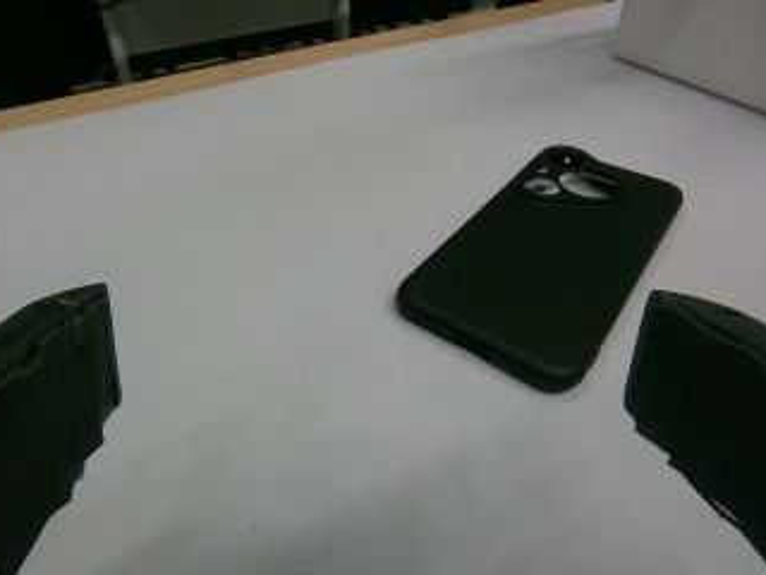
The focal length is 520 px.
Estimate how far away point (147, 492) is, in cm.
15.8
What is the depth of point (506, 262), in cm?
22.3
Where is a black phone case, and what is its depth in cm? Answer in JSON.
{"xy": [544, 276], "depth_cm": 21.6}
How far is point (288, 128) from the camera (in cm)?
34.1
